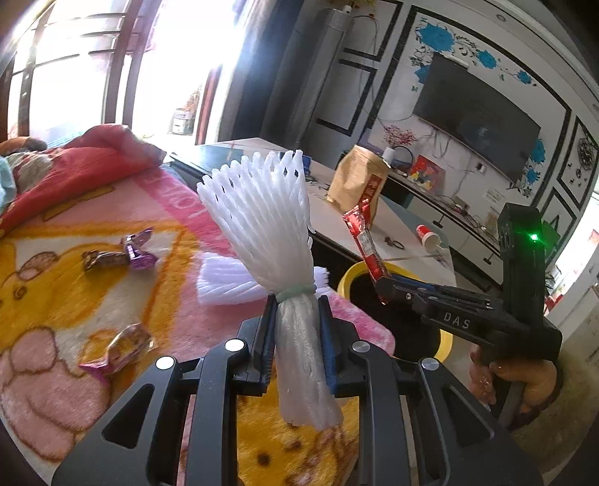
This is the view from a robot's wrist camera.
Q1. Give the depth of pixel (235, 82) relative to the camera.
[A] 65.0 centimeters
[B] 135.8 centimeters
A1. B

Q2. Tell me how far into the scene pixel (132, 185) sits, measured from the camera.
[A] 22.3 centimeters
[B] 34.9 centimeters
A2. B

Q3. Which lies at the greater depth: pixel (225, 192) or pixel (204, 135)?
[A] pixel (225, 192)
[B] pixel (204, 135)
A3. B

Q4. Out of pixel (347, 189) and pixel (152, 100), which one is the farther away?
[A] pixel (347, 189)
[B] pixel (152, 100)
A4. B

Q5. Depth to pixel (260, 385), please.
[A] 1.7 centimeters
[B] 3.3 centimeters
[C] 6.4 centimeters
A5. C

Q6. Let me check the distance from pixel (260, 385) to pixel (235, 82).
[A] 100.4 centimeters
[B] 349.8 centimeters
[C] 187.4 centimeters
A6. C

